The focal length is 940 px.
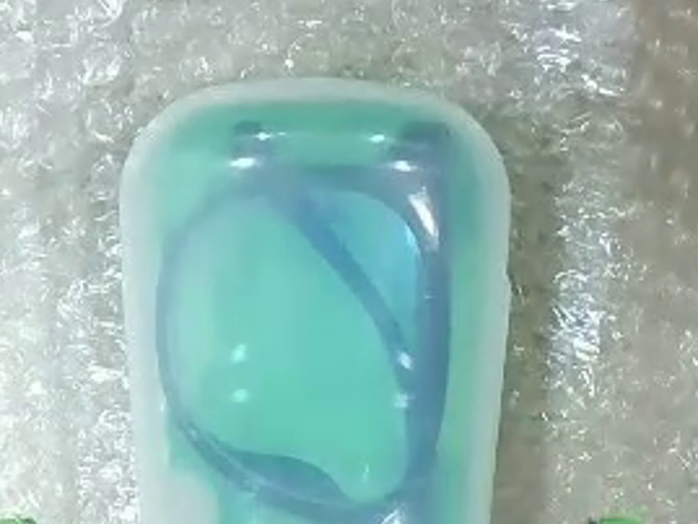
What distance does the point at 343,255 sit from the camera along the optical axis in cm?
14.9

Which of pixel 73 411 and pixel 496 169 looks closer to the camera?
pixel 496 169

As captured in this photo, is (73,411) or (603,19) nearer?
(603,19)

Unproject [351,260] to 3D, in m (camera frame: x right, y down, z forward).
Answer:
(0.000, 0.000, 0.149)

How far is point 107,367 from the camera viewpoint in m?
0.17

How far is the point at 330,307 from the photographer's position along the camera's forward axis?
150 millimetres

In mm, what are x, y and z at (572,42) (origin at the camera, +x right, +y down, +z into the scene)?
(38, -38, 157)

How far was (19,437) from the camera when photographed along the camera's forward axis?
0.18m

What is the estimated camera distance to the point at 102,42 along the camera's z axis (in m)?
0.16

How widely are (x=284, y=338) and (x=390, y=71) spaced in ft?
0.16

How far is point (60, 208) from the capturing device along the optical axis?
167mm

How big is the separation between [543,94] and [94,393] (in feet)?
0.33

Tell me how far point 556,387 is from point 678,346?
0.95 inches

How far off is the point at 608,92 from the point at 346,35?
4.7cm

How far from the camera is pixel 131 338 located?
0.522 ft

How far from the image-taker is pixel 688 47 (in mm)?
155

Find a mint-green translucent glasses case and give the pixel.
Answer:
(312, 468)
